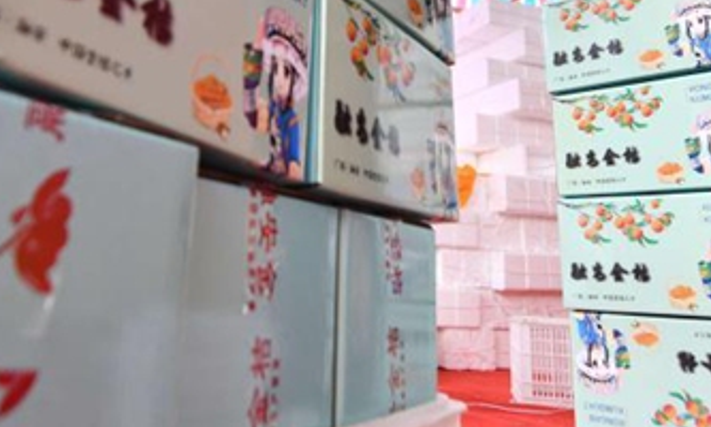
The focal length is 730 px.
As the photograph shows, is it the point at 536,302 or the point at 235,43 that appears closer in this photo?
the point at 235,43

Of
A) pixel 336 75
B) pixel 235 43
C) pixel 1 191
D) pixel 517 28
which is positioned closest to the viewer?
pixel 1 191

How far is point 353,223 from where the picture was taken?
2.55 ft

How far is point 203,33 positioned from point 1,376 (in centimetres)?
29

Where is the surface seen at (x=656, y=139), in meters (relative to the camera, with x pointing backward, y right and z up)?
(-1.27, 0.51, 0.13)

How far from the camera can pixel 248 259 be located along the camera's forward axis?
0.60 meters

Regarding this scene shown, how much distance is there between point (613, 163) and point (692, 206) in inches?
5.8

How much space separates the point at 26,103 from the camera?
14.7 inches

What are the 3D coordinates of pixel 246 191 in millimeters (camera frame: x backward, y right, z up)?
(-601, -92, 21)

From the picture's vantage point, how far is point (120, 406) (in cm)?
44

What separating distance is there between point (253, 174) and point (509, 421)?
2.04 m

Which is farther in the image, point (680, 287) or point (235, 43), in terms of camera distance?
point (680, 287)

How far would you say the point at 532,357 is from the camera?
290cm

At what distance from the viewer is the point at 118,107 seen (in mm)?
450

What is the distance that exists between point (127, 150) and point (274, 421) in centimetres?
30

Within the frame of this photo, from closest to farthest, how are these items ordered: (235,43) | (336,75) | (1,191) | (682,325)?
1. (1,191)
2. (235,43)
3. (336,75)
4. (682,325)

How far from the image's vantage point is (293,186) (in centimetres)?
70

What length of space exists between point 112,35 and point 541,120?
3486mm

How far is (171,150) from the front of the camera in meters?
0.47

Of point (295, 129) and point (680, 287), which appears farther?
point (680, 287)

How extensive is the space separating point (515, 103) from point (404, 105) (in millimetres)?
2801

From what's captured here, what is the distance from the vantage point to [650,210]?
50.6 inches

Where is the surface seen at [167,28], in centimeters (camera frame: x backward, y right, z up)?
(-50, -14, 13)
